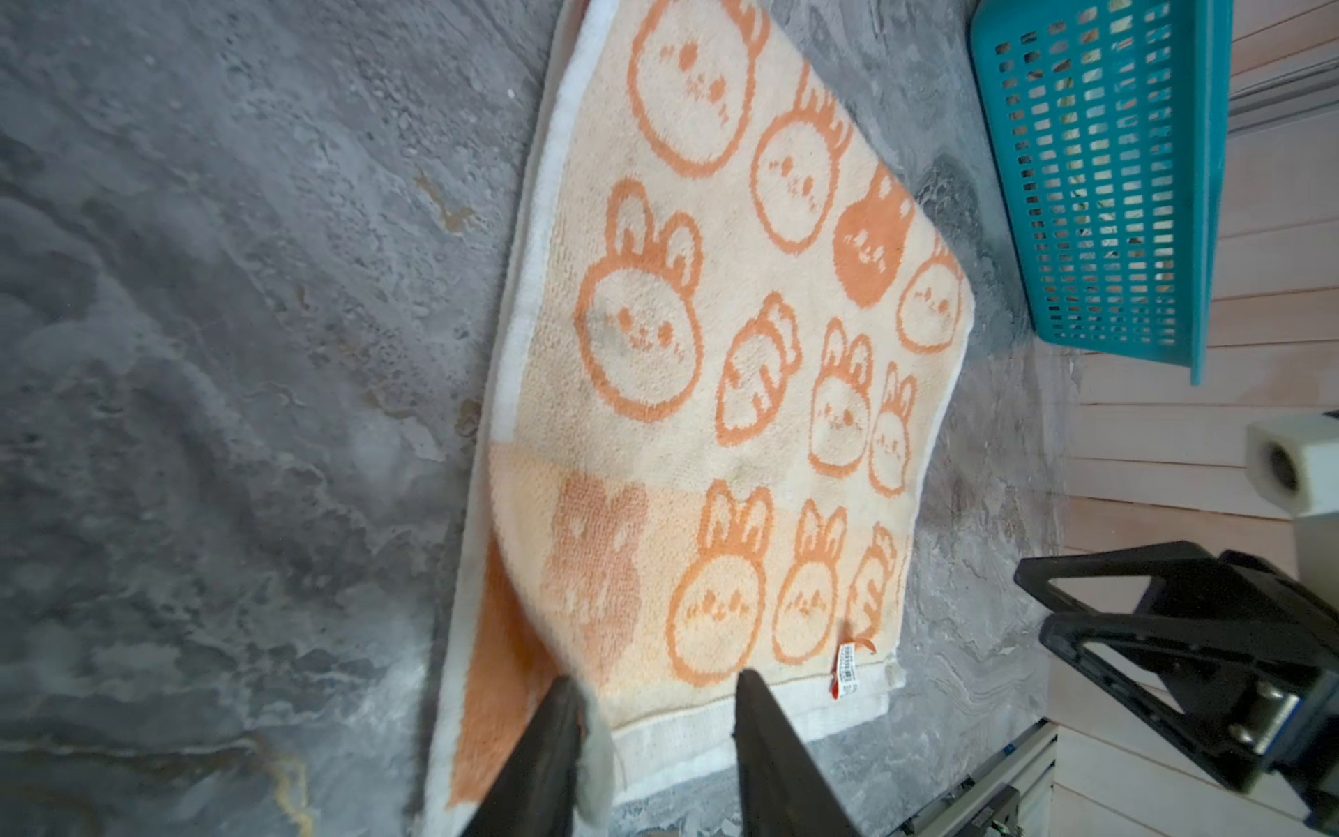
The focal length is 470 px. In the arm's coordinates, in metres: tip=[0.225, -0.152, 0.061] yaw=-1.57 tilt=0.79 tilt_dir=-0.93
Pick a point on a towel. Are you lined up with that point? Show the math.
Towel: pixel (736, 323)
Spot straight below the gripper: (548, 626)
Gap right in the picture ≈ 0.073 m
Gap up in the picture ≈ 0.085 m
Picture right, in the arm's axes = (cos(yaw), sin(yaw)) = (cos(-1.57), sin(-1.57)) = (0.001, -1.000)
Picture up, in the arm's axes = (-sin(yaw), cos(yaw)) = (1.000, 0.001)
Move = gap right · picture right + gap up · picture up = 0.073 · (0.001, -1.000) + 0.085 · (1.000, 0.001) = (0.085, -0.073) m
New position = tip + move = (0.225, -0.152) + (0.085, -0.073) = (0.310, -0.225) m
Length of the move = √(0.085² + (-0.073)²) = 0.112 m
Lined up (within 0.02 m)? 0.112 ≥ 0.02, so no
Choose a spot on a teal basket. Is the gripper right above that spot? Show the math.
Teal basket: pixel (1099, 79)
Spot straight below the gripper: (548, 626)
Gap right in the picture ≈ 0.319 m
Gap up in the picture ≈ 0.237 m
Picture right, in the arm's axes = (cos(yaw), sin(yaw)) = (cos(-1.57), sin(-1.57)) = (0.001, -1.000)
Picture up, in the arm's axes = (-sin(yaw), cos(yaw)) = (1.000, 0.001)
Move = gap right · picture right + gap up · picture up = 0.319 · (0.001, -1.000) + 0.237 · (1.000, 0.001) = (0.237, -0.319) m
New position = tip + move = (0.225, -0.152) + (0.237, -0.319) = (0.462, -0.471) m
Length of the move = √(0.237² + (-0.319)²) = 0.397 m
Lined up (within 0.02 m)? 0.397 ≥ 0.02, so no
